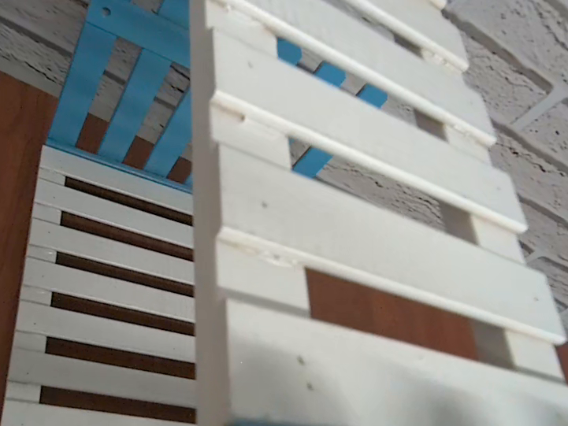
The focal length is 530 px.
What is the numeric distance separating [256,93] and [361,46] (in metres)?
0.05

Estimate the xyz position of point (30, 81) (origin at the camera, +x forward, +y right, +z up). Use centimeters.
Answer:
(47.0, -22.8, 10.8)

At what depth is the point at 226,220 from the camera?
0.337 ft

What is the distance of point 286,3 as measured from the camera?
0.513 ft

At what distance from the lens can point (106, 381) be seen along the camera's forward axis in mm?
340

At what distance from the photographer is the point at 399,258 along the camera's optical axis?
0.417 ft

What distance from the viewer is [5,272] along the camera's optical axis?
34.8 cm

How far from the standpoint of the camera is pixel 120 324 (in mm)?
369

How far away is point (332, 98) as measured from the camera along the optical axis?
0.479 ft

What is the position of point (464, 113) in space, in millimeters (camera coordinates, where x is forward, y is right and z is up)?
(181, 55, 27)

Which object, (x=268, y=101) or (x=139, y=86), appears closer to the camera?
(x=268, y=101)

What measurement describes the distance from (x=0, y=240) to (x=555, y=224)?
576 millimetres

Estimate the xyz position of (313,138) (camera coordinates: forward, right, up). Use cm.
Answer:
(13.6, 0.6, 1.6)

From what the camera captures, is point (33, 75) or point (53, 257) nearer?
point (53, 257)

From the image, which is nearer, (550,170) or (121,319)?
(121,319)

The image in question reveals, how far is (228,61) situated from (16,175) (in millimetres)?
324

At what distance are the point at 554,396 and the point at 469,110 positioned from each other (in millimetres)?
90

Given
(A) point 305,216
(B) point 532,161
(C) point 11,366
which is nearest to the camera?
(A) point 305,216

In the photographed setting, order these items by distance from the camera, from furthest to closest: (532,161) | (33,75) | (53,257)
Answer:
(532,161) → (33,75) → (53,257)

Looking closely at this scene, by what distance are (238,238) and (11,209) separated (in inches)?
13.10

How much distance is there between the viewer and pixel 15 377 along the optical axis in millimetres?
306

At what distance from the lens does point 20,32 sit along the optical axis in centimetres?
45.5

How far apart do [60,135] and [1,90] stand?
0.07 meters
